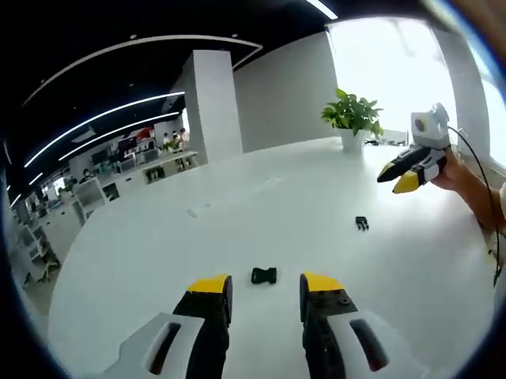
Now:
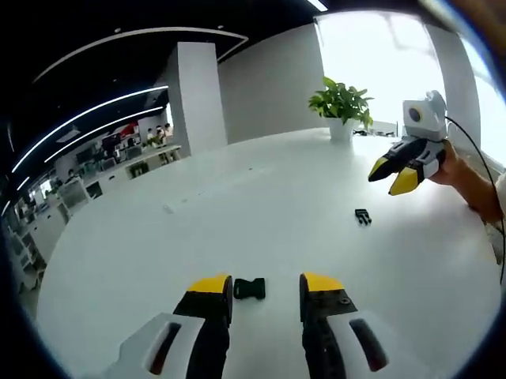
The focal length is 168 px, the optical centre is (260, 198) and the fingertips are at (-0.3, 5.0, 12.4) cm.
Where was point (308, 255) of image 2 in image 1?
[316, 258]
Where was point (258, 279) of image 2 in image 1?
[271, 269]
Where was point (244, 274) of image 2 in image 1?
[259, 265]
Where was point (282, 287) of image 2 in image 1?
[286, 285]
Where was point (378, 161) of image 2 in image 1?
[386, 166]
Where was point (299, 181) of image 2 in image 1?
[310, 191]
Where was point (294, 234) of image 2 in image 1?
[303, 237]
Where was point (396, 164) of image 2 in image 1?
[402, 169]
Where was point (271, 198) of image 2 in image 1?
[284, 205]
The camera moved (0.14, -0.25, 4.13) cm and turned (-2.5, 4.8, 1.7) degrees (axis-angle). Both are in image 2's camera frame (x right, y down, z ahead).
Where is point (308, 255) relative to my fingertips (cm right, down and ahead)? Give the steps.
Same point in image 1: (316, 258)
Lens distortion: small
Corrected for the turn = (316, 258) rotated by (2.5, -4.8, -1.7) degrees = (302, 247)
Parallax in y = 247 − 255 = -8 px, too small to triangulate
Estimated depth ≈ 17.0 cm
Right of the camera ≈ 5.2 cm
Down from the camera ≈ 6.1 cm
Offset = (right, down, depth) − fingertips = (5.2, 6.1, 17.0) − (-0.3, 5.0, 12.4) = (5.5, 1.1, 4.6) cm
Is that point where the fingertips would close? no
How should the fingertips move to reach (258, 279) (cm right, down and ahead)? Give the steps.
Same point in image 1: (271, 269)
Lens distortion: too large to triangulate
Estimated depth ≈ 14.5 cm
Right of the camera ≈ -0.2 cm
Down from the camera ≈ 7.6 cm
Offset = (right, down, depth) − fingertips = (-0.2, 7.6, 14.5) − (-0.3, 5.0, 12.4) = (0.1, 2.6, 2.1) cm
Is that point where the fingertips would close? no
